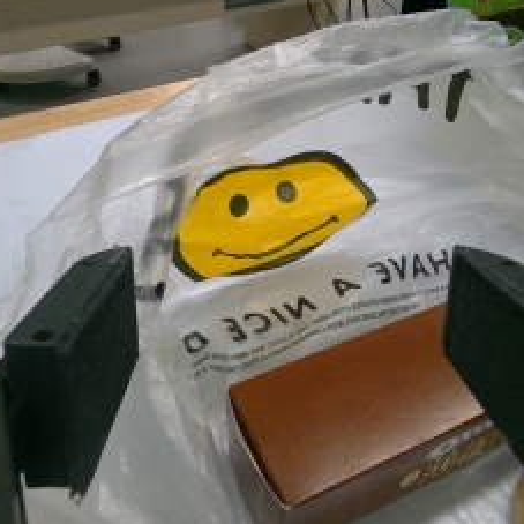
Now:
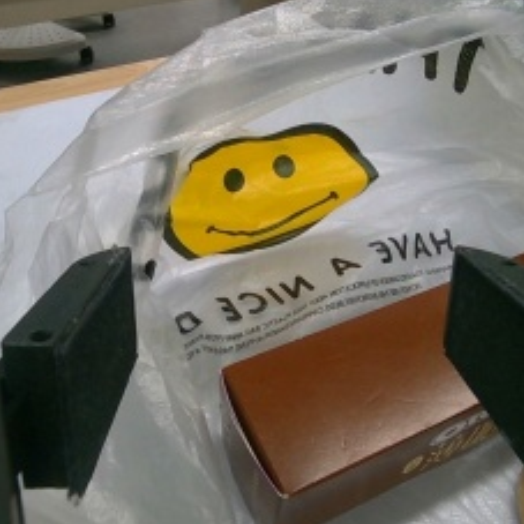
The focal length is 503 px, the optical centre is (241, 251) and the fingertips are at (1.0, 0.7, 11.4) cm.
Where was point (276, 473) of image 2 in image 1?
[279, 485]
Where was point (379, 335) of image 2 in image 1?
[377, 355]
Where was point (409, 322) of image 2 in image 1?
[406, 340]
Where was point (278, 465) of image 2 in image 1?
[280, 478]
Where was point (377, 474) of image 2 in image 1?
[376, 487]
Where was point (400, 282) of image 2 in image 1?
[398, 303]
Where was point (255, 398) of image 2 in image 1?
[259, 414]
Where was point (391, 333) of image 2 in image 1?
[388, 352]
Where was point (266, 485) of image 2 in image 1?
[270, 498]
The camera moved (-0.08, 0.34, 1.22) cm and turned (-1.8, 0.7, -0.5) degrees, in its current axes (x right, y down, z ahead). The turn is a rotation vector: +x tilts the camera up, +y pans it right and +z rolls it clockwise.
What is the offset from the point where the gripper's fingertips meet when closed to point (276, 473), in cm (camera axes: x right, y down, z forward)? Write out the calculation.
Same point in image 1: (279, 485)
Lens distortion: small
Without the rotation = (279, 485) rotated by (1.8, -0.7, 0.5) degrees = (270, 466)
Shift in y = 466 − 473 = -7 px, too small to triangulate
Depth ≈ 15.0 cm
Right of the camera = (x − centre x) × depth ÷ focal length = (276 − 241) × 15.0 ÷ 503 = 1.0 cm
Down from the camera = (y − centre y) × depth ÷ focal length = (473 − 251) × 15.0 ÷ 503 = 6.6 cm
Offset = (right, down, depth) − fingertips = (1.0, 6.6, 15.0) − (1.0, 0.7, 11.4) = (0.0, 5.9, 3.6) cm
Would the fingertips close on that exact spot? no
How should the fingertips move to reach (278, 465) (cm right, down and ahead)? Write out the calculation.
Same point in image 1: (280, 478)
Lens distortion: small
Without the rotation = (280, 478) rotated by (1.8, -0.7, 0.5) degrees = (271, 459)
Shift in x = 271 − 278 = -7 px, too small to triangulate
Depth ≈ 15.2 cm
Right of the camera = (x − centre x) × depth ÷ focal length = (278 − 241) × 15.2 ÷ 503 = 1.1 cm
Down from the camera = (y − centre y) × depth ÷ focal length = (465 − 251) × 15.2 ÷ 503 = 6.5 cm
Offset = (right, down, depth) − fingertips = (1.1, 6.5, 15.2) − (1.0, 0.7, 11.4) = (0.1, 5.8, 3.8) cm
Would the fingertips close on that exact spot? no
